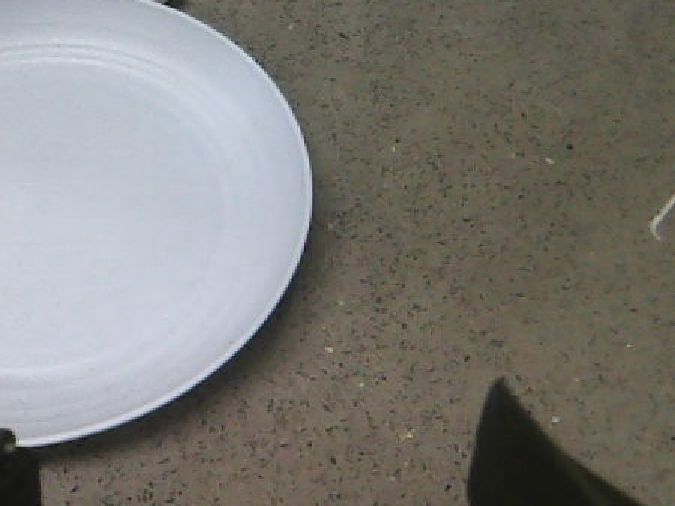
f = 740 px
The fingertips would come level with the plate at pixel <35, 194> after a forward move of 218 mm.
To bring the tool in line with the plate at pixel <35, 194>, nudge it left.
